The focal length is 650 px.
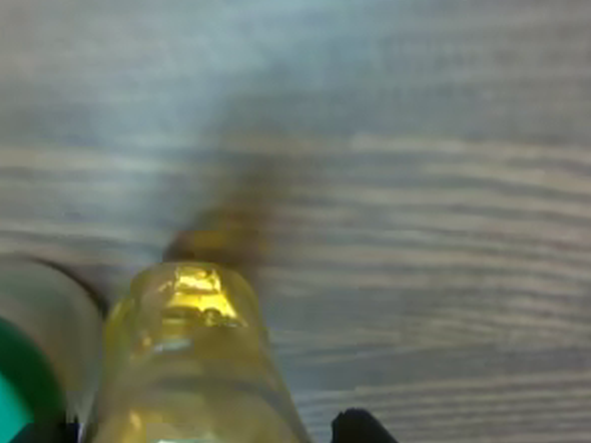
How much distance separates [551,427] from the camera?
244mm

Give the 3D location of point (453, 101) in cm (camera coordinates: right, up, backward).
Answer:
(5.2, 4.0, -22.4)

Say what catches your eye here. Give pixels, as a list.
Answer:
- yellow bottle (185, 427)

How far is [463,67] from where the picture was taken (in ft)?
0.730

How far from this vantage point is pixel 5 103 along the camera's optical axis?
0.699ft

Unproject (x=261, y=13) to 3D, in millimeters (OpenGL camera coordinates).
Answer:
(-12, 70, -215)

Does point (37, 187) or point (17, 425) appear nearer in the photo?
point (17, 425)

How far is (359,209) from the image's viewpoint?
0.227m

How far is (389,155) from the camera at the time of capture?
0.739ft

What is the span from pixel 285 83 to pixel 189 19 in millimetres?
39

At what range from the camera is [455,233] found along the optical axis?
23.1 centimetres

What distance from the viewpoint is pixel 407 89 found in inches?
8.75

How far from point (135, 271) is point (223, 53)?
0.267ft

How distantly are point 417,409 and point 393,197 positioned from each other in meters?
0.077

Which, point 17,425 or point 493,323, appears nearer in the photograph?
point 17,425

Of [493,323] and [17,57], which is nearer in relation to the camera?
[17,57]

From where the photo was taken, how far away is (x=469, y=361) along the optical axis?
23.8cm

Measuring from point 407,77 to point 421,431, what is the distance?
0.125 meters
